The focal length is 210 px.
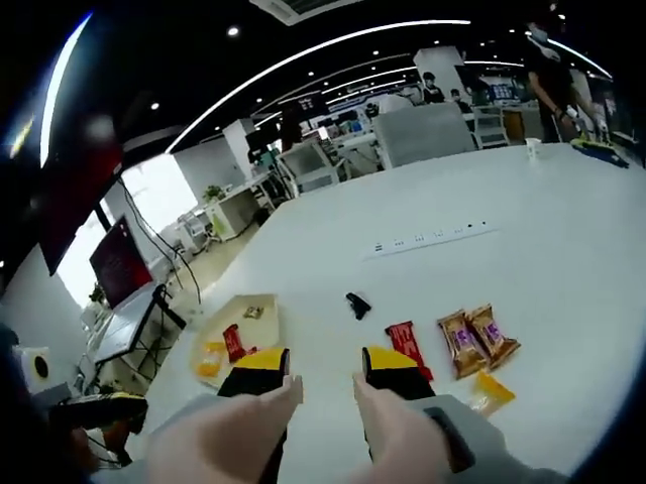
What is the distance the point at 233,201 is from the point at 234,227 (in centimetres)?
52.2

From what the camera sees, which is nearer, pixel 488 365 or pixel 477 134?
pixel 488 365

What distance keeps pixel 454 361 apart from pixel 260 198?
4.90 metres

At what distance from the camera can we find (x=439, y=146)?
814 mm

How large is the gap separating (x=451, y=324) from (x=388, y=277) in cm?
14.7

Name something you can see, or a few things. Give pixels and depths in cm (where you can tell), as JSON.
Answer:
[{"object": "tray", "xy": [264, 331], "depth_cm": 33.8}, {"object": "white power strip", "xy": [435, 239], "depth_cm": 37.1}, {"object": "yellow packet", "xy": [489, 390]}, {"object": "red packet", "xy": [407, 343], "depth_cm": 21.9}]

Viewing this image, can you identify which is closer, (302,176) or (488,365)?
(488,365)

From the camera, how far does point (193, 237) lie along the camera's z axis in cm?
380.7

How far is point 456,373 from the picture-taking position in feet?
0.56

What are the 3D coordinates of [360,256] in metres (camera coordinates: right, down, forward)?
(0.069, 0.015, 0.424)

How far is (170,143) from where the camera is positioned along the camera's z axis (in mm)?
3699

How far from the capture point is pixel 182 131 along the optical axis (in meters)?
3.44

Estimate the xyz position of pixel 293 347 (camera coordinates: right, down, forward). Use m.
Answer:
(-0.050, 0.148, 0.295)

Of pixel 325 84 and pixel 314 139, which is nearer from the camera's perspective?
pixel 314 139

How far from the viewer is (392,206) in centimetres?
55.9

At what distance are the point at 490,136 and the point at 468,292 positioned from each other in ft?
8.94

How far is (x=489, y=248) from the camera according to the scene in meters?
0.29

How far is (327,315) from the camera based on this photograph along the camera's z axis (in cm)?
32.7
